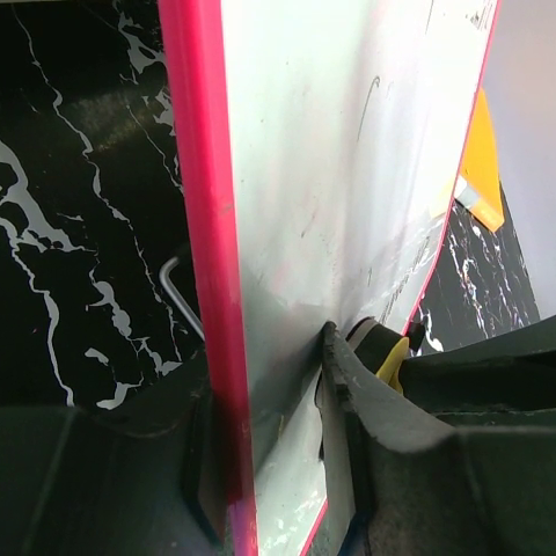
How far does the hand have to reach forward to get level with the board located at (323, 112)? Around 1.3 centimetres forward.
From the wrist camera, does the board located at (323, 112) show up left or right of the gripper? Looks like right.
